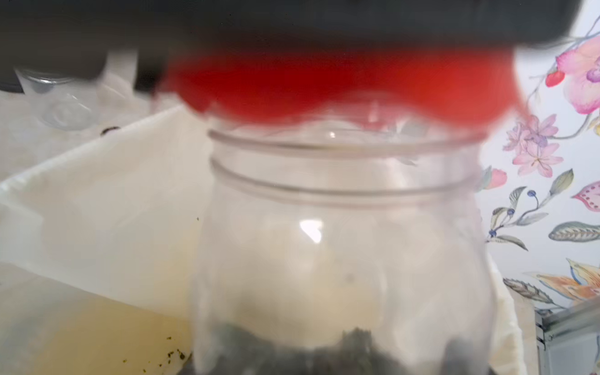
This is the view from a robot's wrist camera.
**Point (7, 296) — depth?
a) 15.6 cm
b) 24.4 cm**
a) 15.6 cm

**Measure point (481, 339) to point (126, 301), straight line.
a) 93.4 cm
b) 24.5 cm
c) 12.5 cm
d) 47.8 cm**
b) 24.5 cm

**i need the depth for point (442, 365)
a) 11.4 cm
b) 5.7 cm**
b) 5.7 cm

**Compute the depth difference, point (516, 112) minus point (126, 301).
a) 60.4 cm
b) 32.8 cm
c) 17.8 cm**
c) 17.8 cm

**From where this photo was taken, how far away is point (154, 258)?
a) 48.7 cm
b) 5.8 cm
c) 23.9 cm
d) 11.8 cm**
c) 23.9 cm

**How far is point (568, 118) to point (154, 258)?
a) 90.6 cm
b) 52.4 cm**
b) 52.4 cm

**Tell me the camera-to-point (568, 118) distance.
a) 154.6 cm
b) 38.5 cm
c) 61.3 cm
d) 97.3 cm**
b) 38.5 cm

